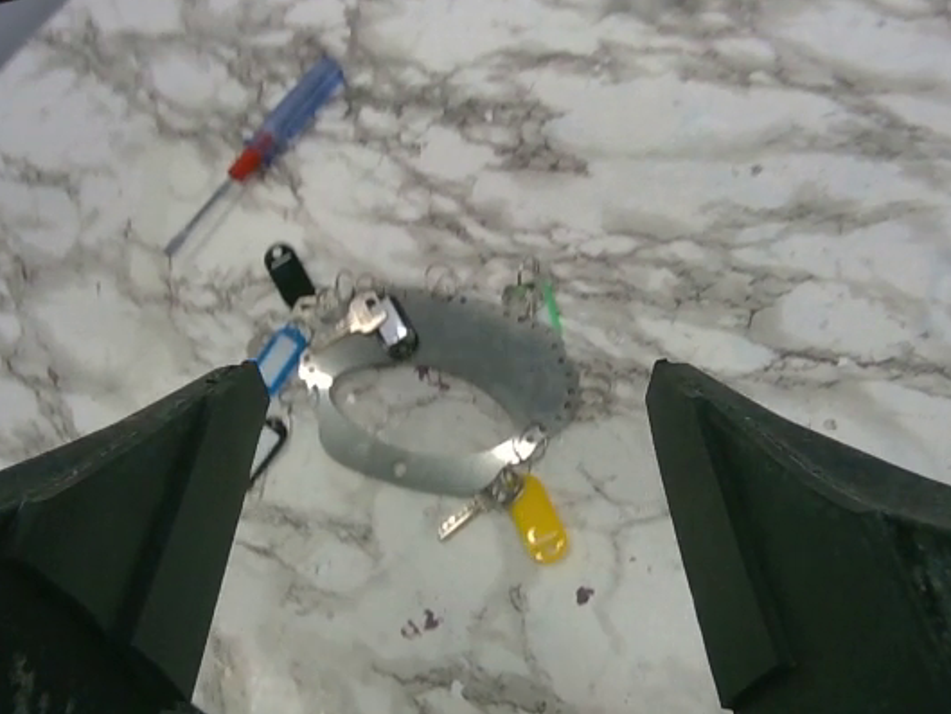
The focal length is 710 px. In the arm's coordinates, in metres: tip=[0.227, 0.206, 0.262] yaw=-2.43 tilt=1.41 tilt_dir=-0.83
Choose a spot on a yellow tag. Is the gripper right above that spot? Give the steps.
Yellow tag: pixel (538, 524)
Where the gripper would land: (558, 571)
Offset right in the image ≈ -0.008 m
Offset up in the image ≈ 0.023 m
Image right, in the arm's axes = (cos(yaw), sin(yaw)) = (cos(-2.43), sin(-2.43)) = (-0.757, -0.653)
Image up, in the arm's axes = (-sin(yaw), cos(yaw)) = (0.653, -0.757)
Move = offset right × image right + offset up × image up = -0.008 × (-0.757, -0.653) + 0.023 × (0.653, -0.757) = (0.021, -0.012) m
Goal = tip + move = (0.227, 0.206) + (0.021, -0.012) = (0.248, 0.194) m
Distance to move = √(0.021² + (-0.012)²) = 0.024 m
Lined up (within 0.02 m)? 0.024 ≥ 0.02, so no
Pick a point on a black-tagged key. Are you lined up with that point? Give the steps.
Black-tagged key: pixel (283, 263)
Where the gripper would land: (558, 571)
Offset right in the image ≈ -0.166 m
Offset up in the image ≈ 0.196 m
Image right, in the arm's axes = (cos(yaw), sin(yaw)) = (cos(-2.43), sin(-2.43)) = (-0.757, -0.653)
Image up, in the arm's axes = (-sin(yaw), cos(yaw)) = (0.653, -0.757)
Move = offset right × image right + offset up × image up = -0.166 × (-0.757, -0.653) + 0.196 × (0.653, -0.757) = (0.254, -0.040) m
Goal = tip + move = (0.227, 0.206) + (0.254, -0.040) = (0.481, 0.166) m
Distance to move = √(0.254² + (-0.040)²) = 0.257 m
Lined up (within 0.02 m)? 0.257 ≥ 0.02, so no
